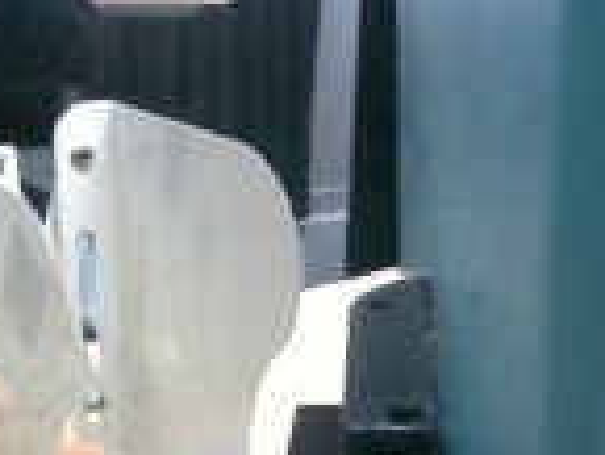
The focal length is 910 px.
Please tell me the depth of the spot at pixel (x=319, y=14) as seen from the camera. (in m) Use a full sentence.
Along the camera's viewing axis, the spot at pixel (x=319, y=14) is 2.47 m out.
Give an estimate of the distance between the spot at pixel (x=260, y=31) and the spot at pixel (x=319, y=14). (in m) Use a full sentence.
A string stretched from the spot at pixel (x=260, y=31) to the spot at pixel (x=319, y=14) would measure 0.20 m.
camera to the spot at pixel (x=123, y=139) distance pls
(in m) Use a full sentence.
The depth of the spot at pixel (x=123, y=139) is 0.39 m.
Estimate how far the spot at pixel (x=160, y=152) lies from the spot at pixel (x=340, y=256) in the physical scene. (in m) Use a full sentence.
The distance from the spot at pixel (x=340, y=256) to the spot at pixel (x=160, y=152) is 2.30 m.
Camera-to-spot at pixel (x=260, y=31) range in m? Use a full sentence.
The estimated depth of the spot at pixel (x=260, y=31) from the camera is 2.35 m.
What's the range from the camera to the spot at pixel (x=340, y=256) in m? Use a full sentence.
The camera sees the spot at pixel (x=340, y=256) at a depth of 2.66 m.
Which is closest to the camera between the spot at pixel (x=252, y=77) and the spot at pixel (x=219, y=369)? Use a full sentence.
Between the spot at pixel (x=252, y=77) and the spot at pixel (x=219, y=369), the one closer to the camera is the spot at pixel (x=219, y=369).
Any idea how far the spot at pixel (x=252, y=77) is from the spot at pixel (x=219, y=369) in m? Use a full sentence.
The spot at pixel (x=252, y=77) and the spot at pixel (x=219, y=369) sit about 2.07 m from each other.
